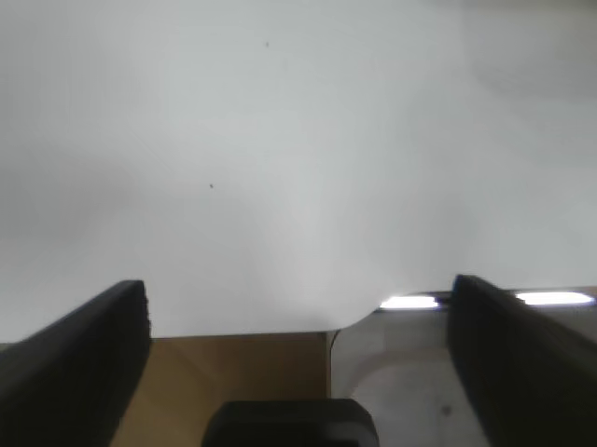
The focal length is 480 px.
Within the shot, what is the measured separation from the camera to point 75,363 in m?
0.087

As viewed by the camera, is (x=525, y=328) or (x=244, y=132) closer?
(x=525, y=328)

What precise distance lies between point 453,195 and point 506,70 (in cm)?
8.4

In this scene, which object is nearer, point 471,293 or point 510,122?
point 471,293

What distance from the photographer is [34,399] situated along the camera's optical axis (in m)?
0.074

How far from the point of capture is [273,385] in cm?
30.0

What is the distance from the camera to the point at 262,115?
298 millimetres

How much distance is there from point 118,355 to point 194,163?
202 millimetres

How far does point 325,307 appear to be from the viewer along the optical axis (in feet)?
0.979

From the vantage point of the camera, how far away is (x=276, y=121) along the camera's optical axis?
0.978ft

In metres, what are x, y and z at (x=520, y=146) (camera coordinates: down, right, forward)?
(-0.040, 0.134, 0.301)

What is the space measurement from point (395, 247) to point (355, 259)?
0.084 ft

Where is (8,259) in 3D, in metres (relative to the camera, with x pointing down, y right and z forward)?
(0.030, -0.179, 0.294)

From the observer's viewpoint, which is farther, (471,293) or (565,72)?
(565,72)

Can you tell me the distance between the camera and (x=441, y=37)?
30.2 centimetres

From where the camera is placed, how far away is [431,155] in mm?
301

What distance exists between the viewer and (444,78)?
30.2cm

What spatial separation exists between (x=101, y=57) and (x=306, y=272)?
0.181 m

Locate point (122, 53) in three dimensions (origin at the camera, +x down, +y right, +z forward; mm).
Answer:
(-96, -110, 295)

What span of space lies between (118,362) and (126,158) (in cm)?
21.2

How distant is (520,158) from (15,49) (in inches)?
12.41
